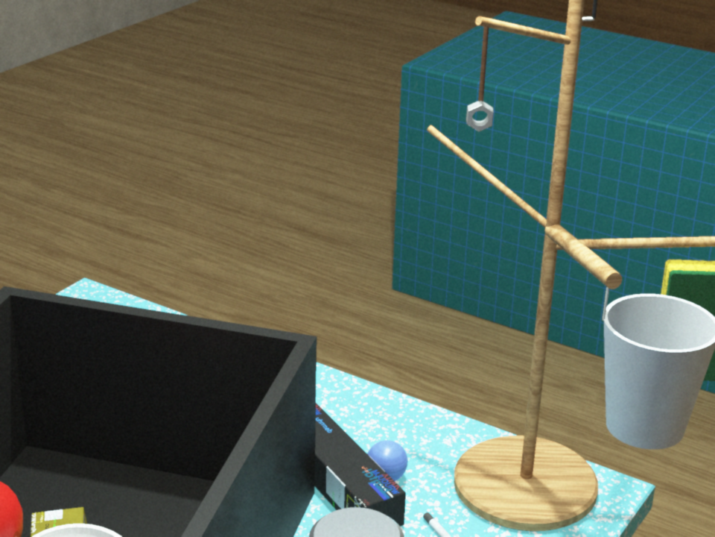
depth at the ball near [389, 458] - 1.23 metres
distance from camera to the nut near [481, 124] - 1.02 metres
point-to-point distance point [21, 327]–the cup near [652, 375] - 0.57 metres
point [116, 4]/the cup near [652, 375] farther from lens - point [116, 4]
